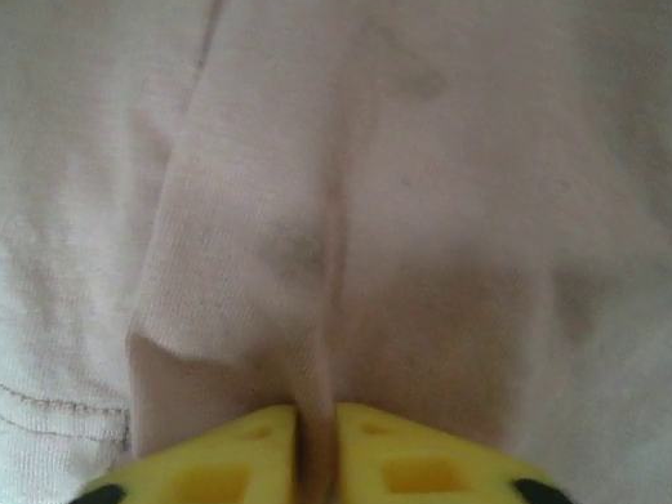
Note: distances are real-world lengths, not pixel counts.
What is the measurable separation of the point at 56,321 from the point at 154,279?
0.076ft

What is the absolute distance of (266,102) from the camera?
0.278 ft

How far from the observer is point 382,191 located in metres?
0.09

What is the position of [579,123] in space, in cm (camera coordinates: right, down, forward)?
(4.2, -2.2, 8.7)

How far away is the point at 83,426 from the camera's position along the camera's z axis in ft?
0.32

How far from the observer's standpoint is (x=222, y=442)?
7.5cm

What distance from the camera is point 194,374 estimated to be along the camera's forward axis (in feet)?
0.30

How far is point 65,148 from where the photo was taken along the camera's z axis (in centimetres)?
8.9

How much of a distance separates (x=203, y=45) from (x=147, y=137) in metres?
0.02

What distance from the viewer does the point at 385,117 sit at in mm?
87

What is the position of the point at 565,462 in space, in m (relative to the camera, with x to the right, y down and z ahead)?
(0.044, 0.041, 0.101)

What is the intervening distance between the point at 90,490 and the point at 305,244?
4.8 cm

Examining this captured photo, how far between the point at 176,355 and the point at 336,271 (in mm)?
33

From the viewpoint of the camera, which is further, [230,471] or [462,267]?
[462,267]

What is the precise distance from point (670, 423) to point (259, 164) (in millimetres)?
91

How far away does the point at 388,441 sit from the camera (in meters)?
0.08

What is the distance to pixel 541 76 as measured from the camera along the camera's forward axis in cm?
8.6

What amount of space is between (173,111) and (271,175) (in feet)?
0.07

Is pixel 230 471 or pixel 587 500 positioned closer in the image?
pixel 230 471

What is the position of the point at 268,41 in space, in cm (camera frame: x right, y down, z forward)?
(-1.1, -3.6, 8.4)
